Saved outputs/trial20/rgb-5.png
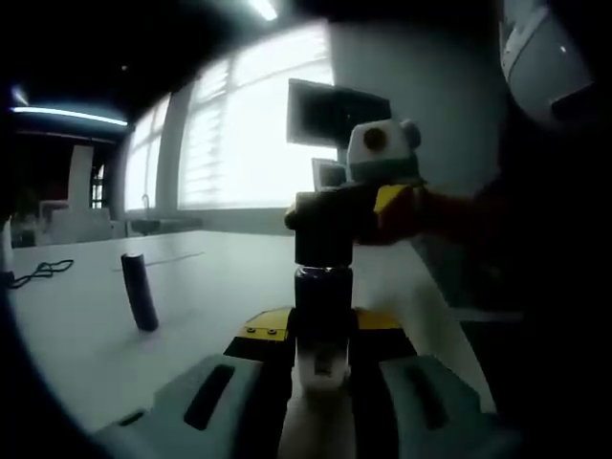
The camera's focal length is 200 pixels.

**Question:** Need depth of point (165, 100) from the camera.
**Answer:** 2.10 m

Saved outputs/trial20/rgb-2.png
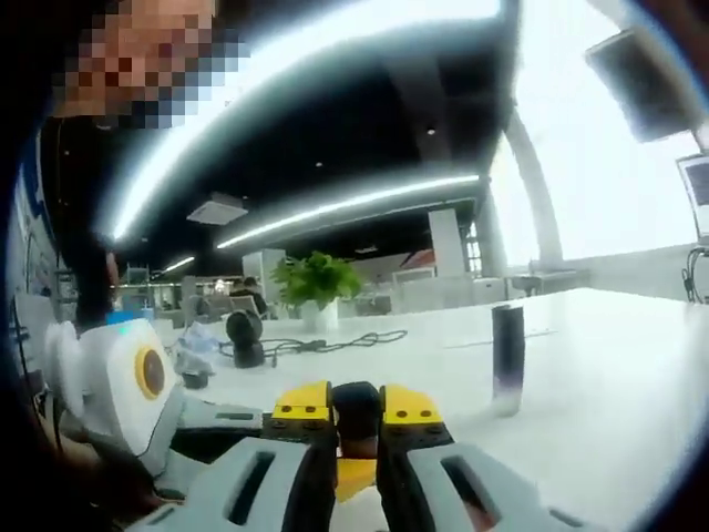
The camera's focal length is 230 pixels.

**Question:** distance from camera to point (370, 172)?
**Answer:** 3.27 m

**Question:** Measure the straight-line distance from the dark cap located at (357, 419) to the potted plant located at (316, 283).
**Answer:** 0.77 m

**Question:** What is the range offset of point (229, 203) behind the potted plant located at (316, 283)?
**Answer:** 2.23 m

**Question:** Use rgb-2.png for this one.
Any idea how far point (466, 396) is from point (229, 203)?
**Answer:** 3.79 m

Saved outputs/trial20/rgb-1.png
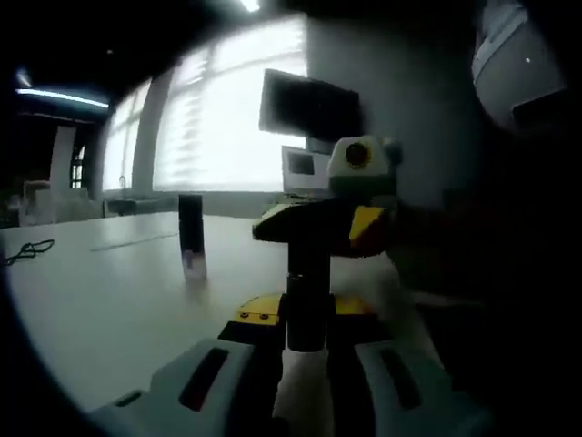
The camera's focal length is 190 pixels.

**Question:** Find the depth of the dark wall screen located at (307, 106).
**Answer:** 0.93 m

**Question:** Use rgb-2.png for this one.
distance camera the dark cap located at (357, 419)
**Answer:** 0.09 m

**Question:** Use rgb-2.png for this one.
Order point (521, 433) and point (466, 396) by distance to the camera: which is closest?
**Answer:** point (521, 433)

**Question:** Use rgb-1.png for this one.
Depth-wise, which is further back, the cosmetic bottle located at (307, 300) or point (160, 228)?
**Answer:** point (160, 228)

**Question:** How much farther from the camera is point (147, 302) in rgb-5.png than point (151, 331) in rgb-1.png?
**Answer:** 0.03 m

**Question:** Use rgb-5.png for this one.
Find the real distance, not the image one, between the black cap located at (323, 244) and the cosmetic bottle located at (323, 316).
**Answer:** 0.04 m

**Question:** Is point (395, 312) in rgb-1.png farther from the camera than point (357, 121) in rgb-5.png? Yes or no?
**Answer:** no

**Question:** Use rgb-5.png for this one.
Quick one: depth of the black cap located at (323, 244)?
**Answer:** 0.10 m

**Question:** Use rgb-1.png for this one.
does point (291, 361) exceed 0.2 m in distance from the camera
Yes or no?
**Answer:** no

